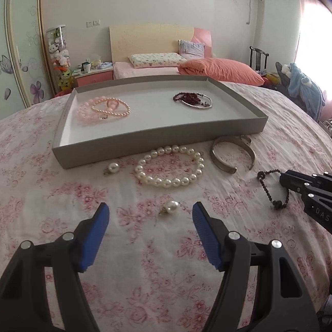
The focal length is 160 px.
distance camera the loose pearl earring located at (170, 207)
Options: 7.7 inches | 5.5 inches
5.5 inches
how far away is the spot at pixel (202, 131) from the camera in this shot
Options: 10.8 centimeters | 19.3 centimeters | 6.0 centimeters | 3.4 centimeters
19.3 centimeters
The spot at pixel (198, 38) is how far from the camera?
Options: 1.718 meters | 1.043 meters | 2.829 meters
1.718 meters
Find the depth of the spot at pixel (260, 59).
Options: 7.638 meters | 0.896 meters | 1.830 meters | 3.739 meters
1.830 meters
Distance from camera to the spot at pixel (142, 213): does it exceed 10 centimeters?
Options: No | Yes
Yes
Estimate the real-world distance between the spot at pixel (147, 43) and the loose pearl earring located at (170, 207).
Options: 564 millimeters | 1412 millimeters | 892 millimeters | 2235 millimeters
2235 millimeters
